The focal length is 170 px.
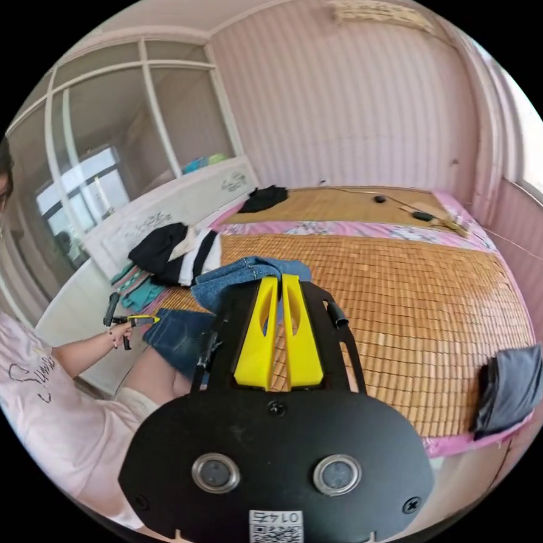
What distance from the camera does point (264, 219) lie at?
136.2 cm

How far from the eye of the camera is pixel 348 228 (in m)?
0.930

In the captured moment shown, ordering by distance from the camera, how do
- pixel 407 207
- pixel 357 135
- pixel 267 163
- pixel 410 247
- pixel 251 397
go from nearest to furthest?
pixel 251 397
pixel 410 247
pixel 407 207
pixel 357 135
pixel 267 163

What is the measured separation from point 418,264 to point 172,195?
1.718 metres

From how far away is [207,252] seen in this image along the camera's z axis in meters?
0.884

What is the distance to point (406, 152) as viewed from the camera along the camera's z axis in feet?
3.555

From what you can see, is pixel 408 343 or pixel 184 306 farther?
pixel 184 306

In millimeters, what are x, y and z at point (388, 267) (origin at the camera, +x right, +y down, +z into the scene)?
(495, -20, 618)

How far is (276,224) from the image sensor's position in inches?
47.35

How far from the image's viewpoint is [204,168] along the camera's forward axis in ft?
4.650

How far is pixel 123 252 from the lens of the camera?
37.19 inches

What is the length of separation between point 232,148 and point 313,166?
1.009 metres

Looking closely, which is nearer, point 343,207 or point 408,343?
point 408,343

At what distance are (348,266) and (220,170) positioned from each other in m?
1.614

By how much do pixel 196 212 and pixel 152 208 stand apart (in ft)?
1.359

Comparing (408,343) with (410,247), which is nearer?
(408,343)

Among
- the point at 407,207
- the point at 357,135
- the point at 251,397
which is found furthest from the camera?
the point at 357,135

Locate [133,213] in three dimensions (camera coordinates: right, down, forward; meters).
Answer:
(-1.023, -0.429, 0.982)

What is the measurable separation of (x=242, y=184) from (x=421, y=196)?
6.132 feet

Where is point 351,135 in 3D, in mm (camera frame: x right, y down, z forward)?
(776, -1345, 1248)

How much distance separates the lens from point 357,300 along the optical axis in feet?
1.800

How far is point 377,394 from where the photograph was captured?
306 mm

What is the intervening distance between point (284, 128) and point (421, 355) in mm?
2137
